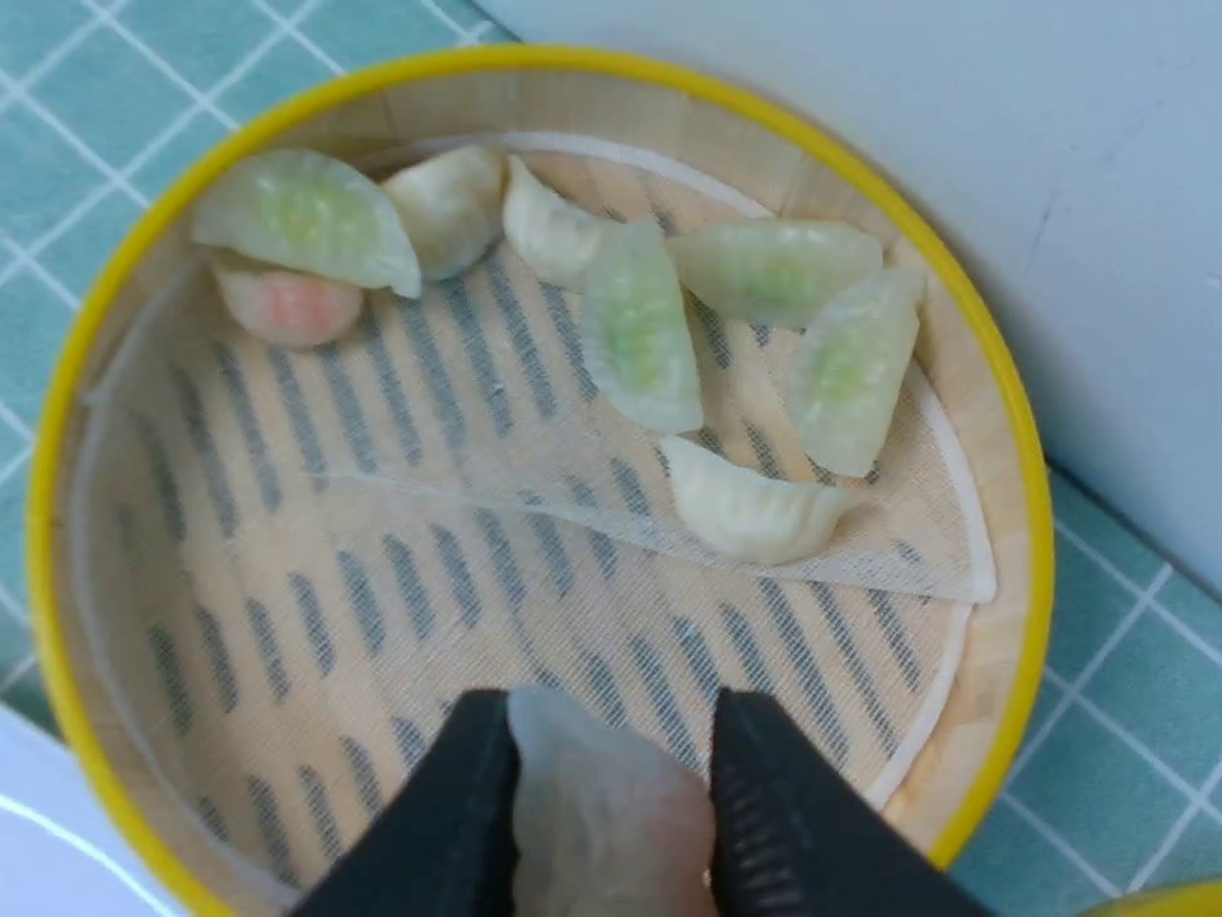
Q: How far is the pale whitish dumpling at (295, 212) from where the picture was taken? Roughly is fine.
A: 12 inches.
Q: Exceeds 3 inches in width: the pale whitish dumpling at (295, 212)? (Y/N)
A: N.
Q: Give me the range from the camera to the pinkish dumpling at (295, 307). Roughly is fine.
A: 13 inches.
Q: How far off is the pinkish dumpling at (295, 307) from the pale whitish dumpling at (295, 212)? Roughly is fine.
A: 1 inch.
